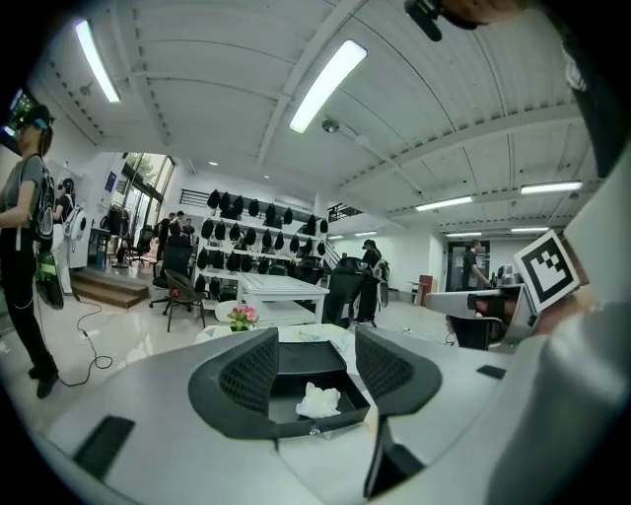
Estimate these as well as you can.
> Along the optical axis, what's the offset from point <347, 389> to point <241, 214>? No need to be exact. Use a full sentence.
Point <241, 214> sits deeper in the scene than point <347, 389>, by 1.8 m.
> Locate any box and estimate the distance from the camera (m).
<308, 366>, 0.3 m
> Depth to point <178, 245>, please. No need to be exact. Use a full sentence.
The distance from the camera to point <178, 245> comes out to 1.9 m.
